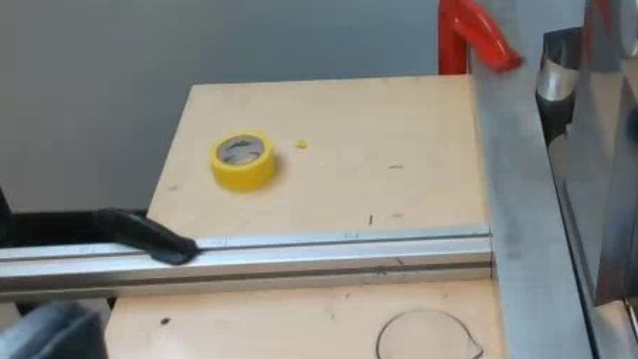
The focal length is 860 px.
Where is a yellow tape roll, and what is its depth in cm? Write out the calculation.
Position in the image: (241, 156)
Edge pixels: (212, 170), (273, 154)
Span in the image = √((273 - 212)² + (170 - 154)²) = 63 px
Actual span ≈ 5.3 cm
Depth = focal length × actual span / span in the image = 860 × 5.3 / 63 = 72.3 cm
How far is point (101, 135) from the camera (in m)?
1.162
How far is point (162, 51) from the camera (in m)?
1.077
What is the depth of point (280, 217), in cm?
70.1
